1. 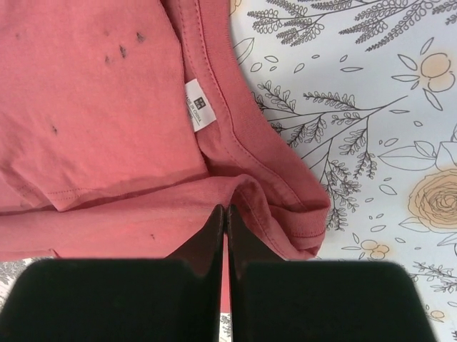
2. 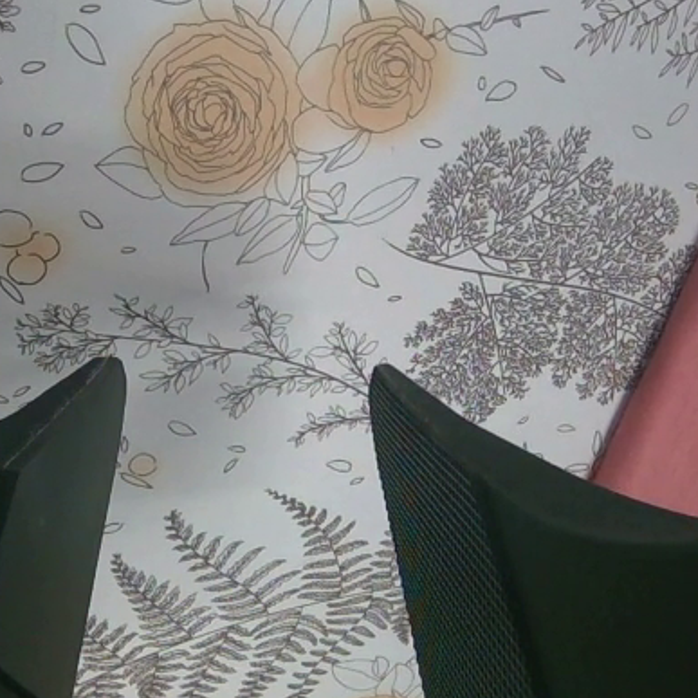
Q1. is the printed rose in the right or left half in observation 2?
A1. left

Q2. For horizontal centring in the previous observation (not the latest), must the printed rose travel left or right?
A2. left

